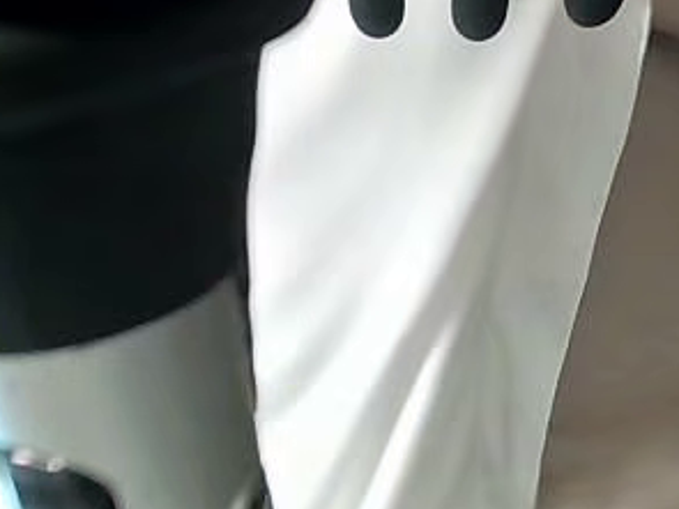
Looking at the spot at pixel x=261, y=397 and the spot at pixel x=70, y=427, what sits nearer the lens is the spot at pixel x=70, y=427.
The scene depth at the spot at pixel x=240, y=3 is 0.055 metres.
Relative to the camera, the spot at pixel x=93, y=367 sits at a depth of 0.065 metres.
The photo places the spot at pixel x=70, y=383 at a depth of 0.065 metres.
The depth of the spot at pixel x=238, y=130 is 0.062 metres.
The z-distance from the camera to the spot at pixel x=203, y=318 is 0.068 metres.
